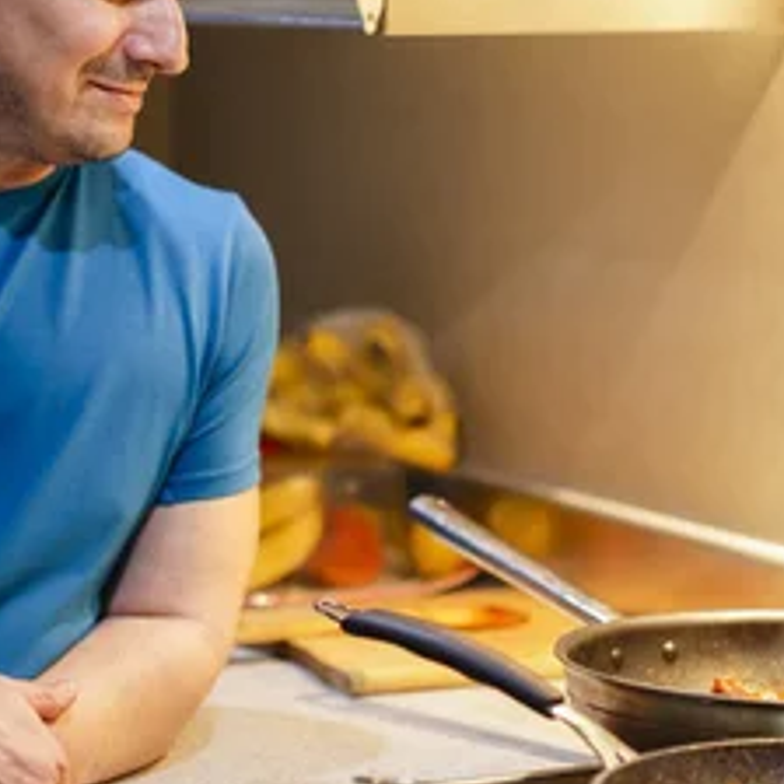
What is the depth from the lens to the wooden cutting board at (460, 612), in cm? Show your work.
Edge pixels: (281, 648), (576, 629)
True size across the view ~ 23.3 cm
Size in pixels = sqrt((576 - 281)**2 + (648 - 629)**2) = 296 px
Focal length ~ 3020 px
Distance from the camera = focal length * true size / size in pixels = 3020 * 23.3 / 296 = 237.7 cm
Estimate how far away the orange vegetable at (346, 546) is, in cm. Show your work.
Edge pixels: (346, 504), (346, 589)
True size across the view ~ 7.6 cm
Size in pixels = 589 - 504 = 85 px
Distance from the camera = focal length * true size / size in pixels = 3020 * 7.6 / 85 = 270.0 cm
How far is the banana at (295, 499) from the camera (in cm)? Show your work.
Edge pixels: (260, 503), (322, 503)
True size across the view ~ 5.5 cm
Size in pixels = 322 - 260 = 62 px
Distance from the camera = focal length * true size / size in pixels = 3020 * 5.5 / 62 = 267.9 cm
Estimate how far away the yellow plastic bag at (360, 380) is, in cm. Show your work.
Edge pixels: (263, 416), (459, 416)
True size across the view ~ 18.4 cm
Size in pixels = 459 - 263 = 196 px
Distance from the camera = focal length * true size / size in pixels = 3020 * 18.4 / 196 = 283.5 cm
